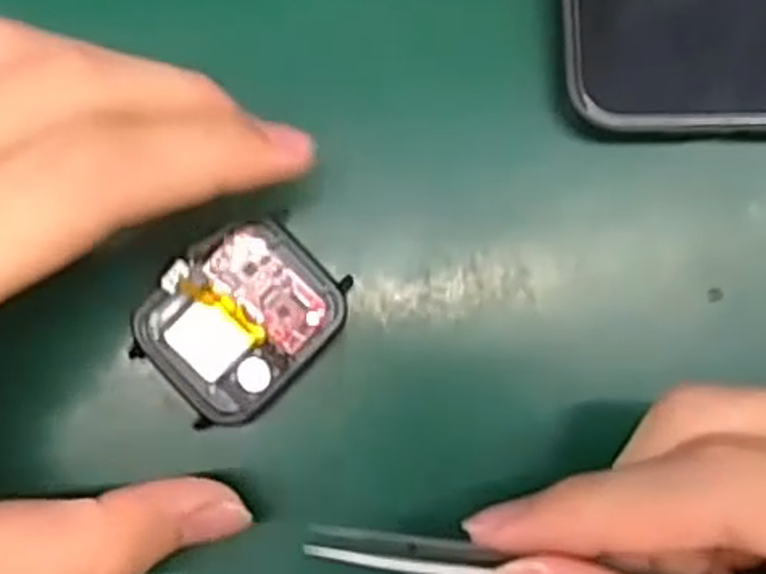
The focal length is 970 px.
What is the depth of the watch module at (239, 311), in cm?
23.0
